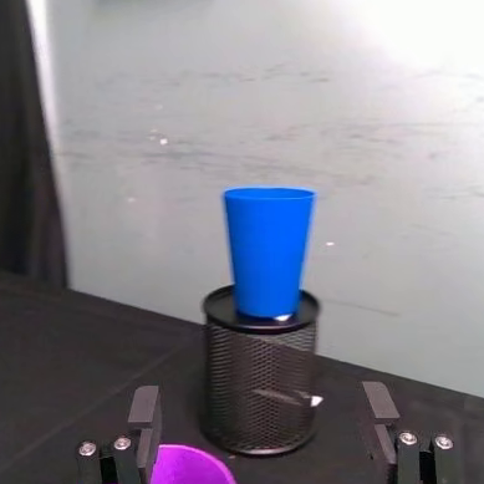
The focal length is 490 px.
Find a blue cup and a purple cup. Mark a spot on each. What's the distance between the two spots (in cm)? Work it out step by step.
Blue cup: pixel (268, 217), depth ≈ 31.0 cm
Purple cup: pixel (190, 480), depth ≈ 21.8 cm
Gap in the image plane ≈ 13.0 cm
Depth gap = 31.0 − 21.8 = 9.2 cm
Distance = √(gap in the image plane² + depth gap²) = √(13.0² + 9.2²) = 15.9 cm
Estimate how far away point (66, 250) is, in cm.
108.3
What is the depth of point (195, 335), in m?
0.529
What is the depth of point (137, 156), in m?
0.931
